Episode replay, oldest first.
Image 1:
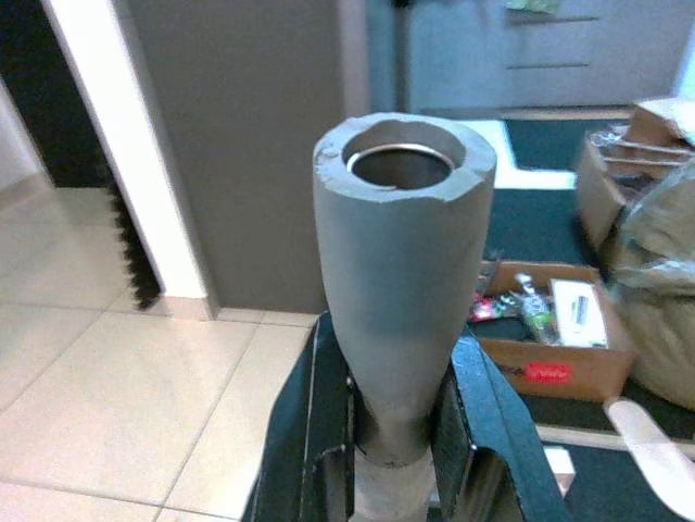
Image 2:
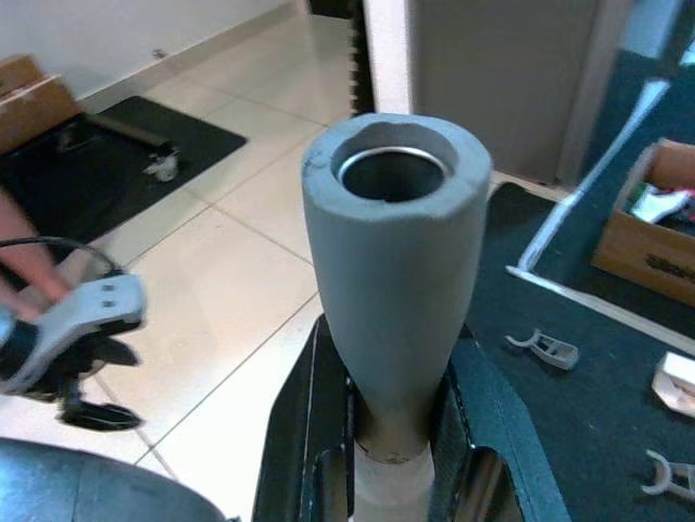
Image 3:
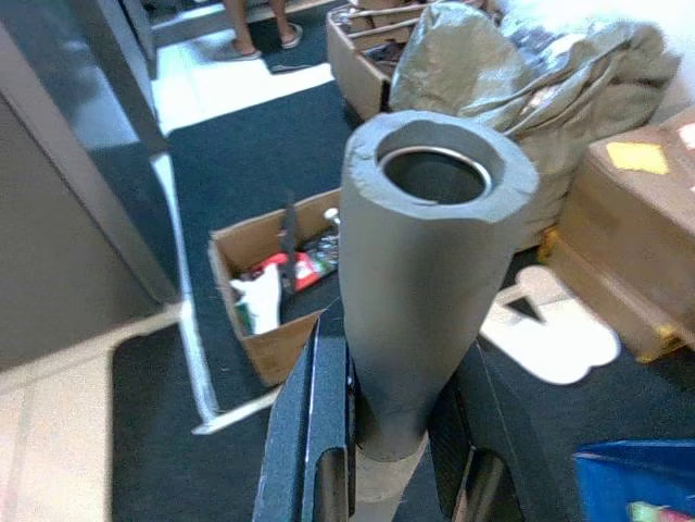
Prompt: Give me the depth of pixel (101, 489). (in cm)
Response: 80.5 centimetres from the camera.

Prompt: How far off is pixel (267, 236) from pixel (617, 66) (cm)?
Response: Best guess: 75.4 centimetres.

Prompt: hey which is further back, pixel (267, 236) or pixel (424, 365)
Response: Pixel (267, 236) is further.

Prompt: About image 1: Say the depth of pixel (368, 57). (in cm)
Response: Close to 93.7 centimetres.

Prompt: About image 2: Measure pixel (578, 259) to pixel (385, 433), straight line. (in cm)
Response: Looks like 113.2 centimetres.

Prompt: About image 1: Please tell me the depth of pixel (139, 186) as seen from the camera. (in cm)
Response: I'd say 118.5 centimetres.

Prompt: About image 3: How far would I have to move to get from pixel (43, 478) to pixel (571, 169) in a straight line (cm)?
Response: Roughly 116.3 centimetres.

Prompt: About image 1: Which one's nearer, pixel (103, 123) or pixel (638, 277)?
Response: Pixel (638, 277), I think.

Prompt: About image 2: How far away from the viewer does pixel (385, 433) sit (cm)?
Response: Pixel (385, 433) sits about 8.1 centimetres away.

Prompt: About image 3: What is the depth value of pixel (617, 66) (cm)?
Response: 78.6 centimetres, roughly.

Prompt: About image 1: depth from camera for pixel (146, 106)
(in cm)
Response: 105.4 centimetres from the camera.

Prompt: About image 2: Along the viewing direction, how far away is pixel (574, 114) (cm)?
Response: That's 108.7 centimetres.

